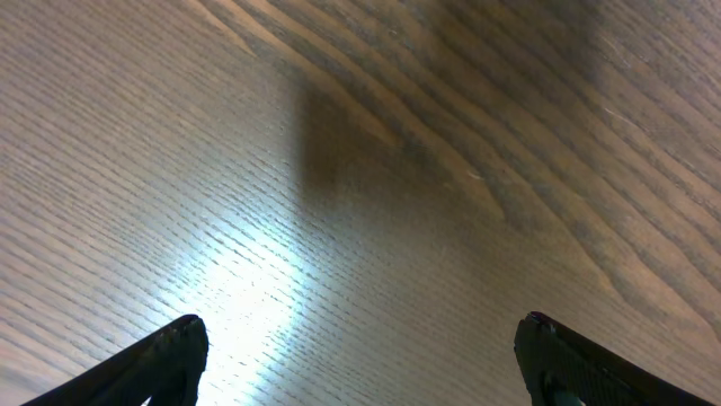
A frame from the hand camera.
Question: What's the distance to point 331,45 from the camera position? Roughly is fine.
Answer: About 16 centimetres.

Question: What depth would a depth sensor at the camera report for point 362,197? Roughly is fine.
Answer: About 17 centimetres.

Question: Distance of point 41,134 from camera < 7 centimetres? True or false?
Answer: False.

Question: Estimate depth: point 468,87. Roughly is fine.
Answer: About 16 centimetres.

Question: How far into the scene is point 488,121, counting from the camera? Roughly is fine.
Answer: About 17 centimetres.

